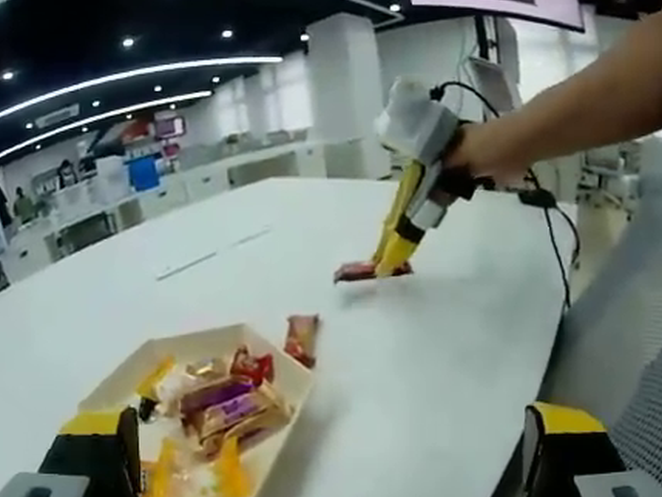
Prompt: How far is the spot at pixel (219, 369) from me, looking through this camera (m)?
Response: Around 0.280 meters

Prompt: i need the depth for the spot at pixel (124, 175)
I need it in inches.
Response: Around 83.5 inches

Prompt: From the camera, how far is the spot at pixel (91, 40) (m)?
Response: Around 2.714 meters

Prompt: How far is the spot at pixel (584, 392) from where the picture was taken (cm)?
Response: Around 19.4 centimeters

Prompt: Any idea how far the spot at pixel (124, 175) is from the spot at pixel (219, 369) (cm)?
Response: Around 247.1 centimeters

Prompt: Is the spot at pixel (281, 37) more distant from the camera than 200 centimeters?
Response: Yes

